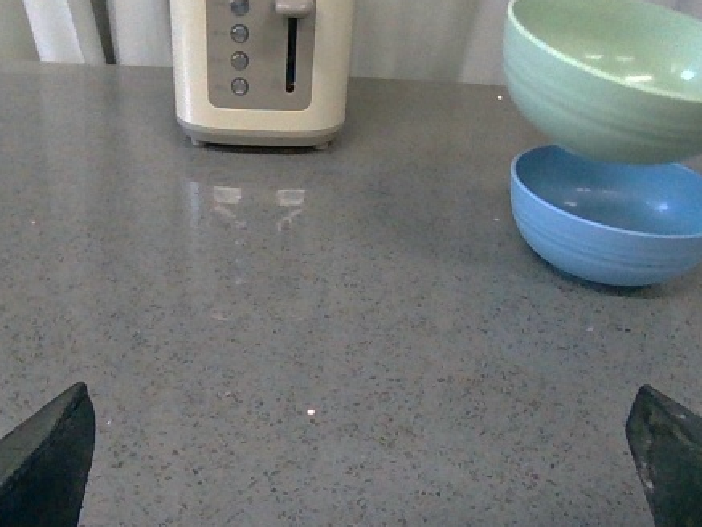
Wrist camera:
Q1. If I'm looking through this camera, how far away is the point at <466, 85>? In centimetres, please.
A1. Approximately 79.8 centimetres.

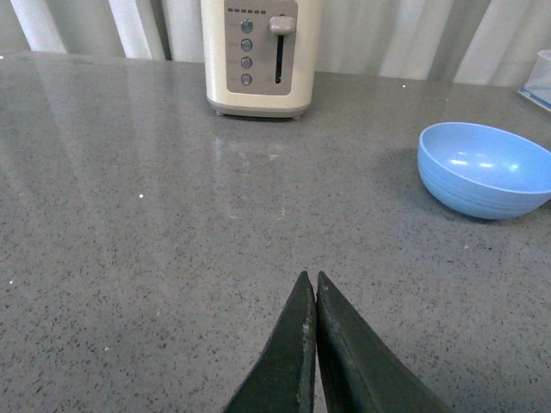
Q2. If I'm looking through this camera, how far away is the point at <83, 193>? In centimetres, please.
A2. Approximately 36.4 centimetres.

